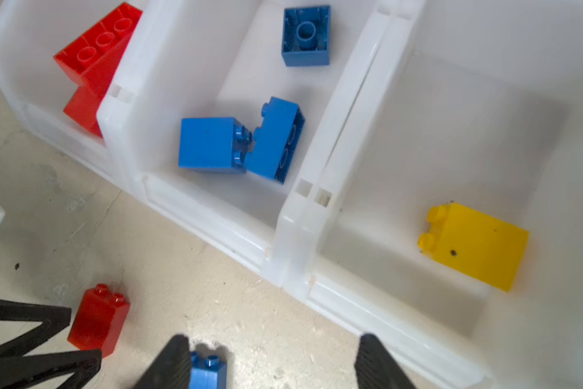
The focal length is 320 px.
Prompt: If the two vertical halves of the frame changed places, would the red lego @ column 95, row 331 be found to the left of the centre line?
Response: no

Prompt: Would nudging the camera leftward bring the red lego @ column 95, row 331 closer to the middle of the view?
Response: yes

Prompt: Treating the image as a 2D array with row 0 at the bottom, is the small blue lego @ column 277, row 135 in a higher-numbered row than the blue brick @ column 305, row 28?
Response: no

Prompt: If this photo were printed on clear film and viewed from the back, would the yellow lego @ column 472, row 241 be on the right or left of the blue brick @ column 305, row 28?
Response: left

